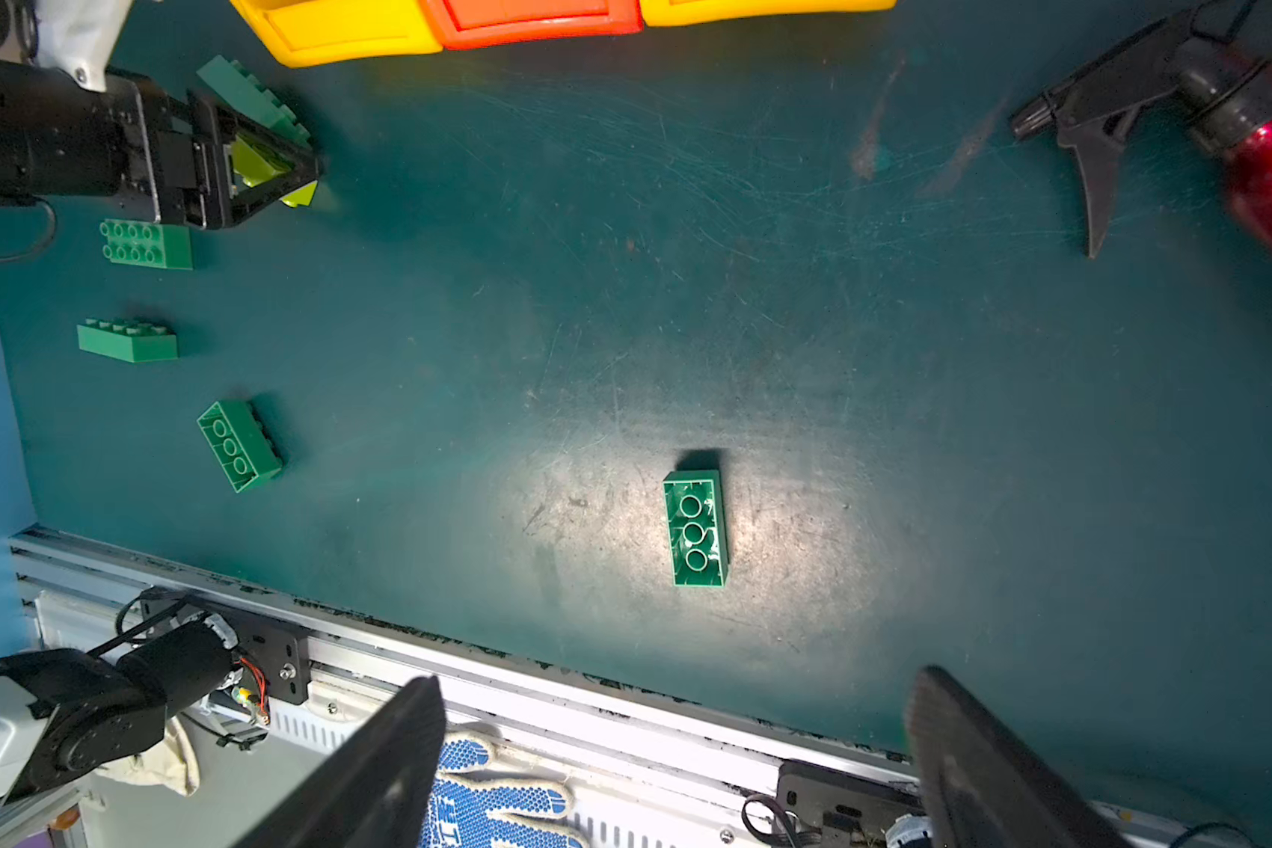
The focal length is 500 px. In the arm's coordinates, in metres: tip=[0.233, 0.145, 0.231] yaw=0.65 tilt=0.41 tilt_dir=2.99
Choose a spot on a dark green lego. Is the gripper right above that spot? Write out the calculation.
Dark green lego: pixel (691, 487)
Going straight down, the gripper lands at: (758, 439)
Gap right in the image ≈ -0.037 m
Gap up in the image ≈ -0.027 m
Image right, in the arm's axes = (cos(yaw), sin(yaw)) = (cos(0.65), sin(0.65)) = (0.796, 0.605)
Image up, in the arm's axes = (-sin(yaw), cos(yaw)) = (-0.605, 0.796)
Move = gap right × image right + gap up × image up = -0.037 × (0.796, 0.605) + (-0.027) × (-0.605, 0.796) = (-0.013, -0.044) m
Goal = tip + move = (0.233, 0.145) + (-0.013, -0.044) = (0.220, 0.101) m
Length of the move = √((-0.013)² + (-0.044)²) = 0.046 m
Lined up (within 0.02 m)? 0.046 ≥ 0.02, so no
